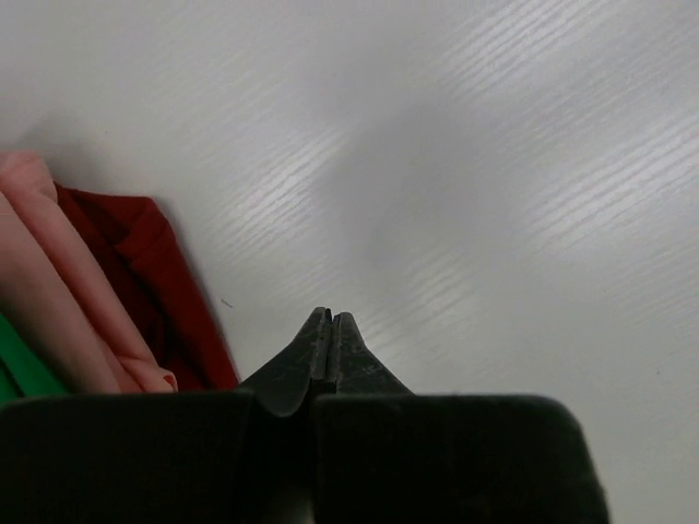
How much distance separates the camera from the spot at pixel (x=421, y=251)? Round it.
That's 19 cm.
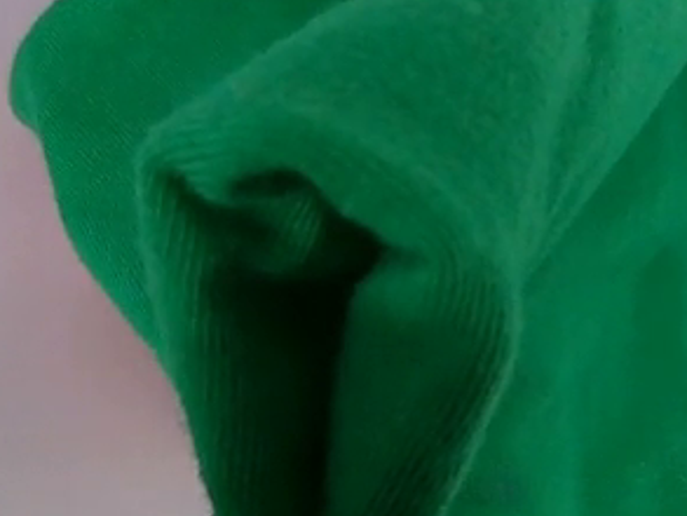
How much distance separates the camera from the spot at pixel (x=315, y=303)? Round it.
That's 8 cm.
